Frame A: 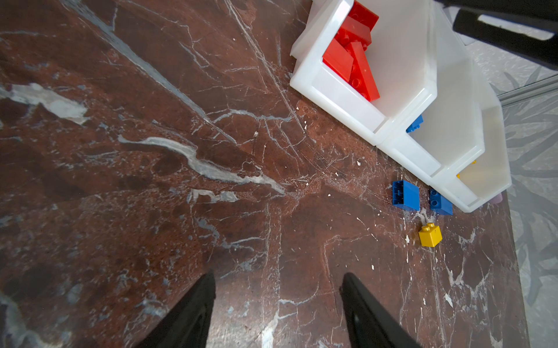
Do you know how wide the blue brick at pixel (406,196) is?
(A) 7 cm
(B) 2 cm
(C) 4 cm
(C)

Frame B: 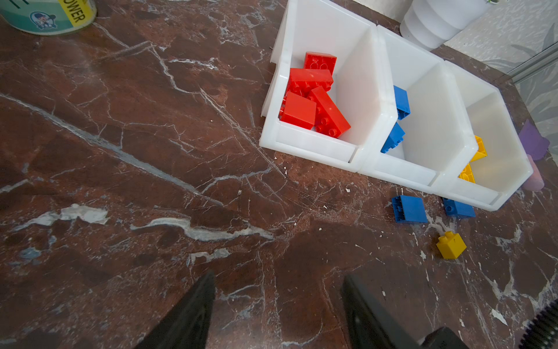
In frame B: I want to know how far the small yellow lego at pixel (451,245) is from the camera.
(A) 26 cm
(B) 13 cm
(A)

